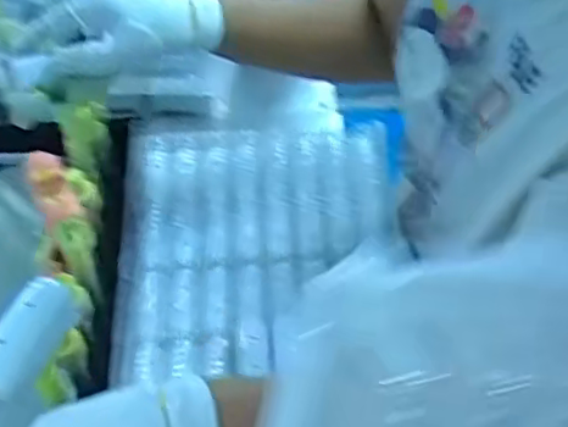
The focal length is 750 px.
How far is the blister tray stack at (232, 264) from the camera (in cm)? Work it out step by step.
Edges: (123, 225), (390, 225)
Physical size ≈ 27.3 cm
Size in the image = 390 - 123 = 267 px
Distance = focal length * physical size / size in the image = 750 * 27.3 / 267 = 76.7 cm
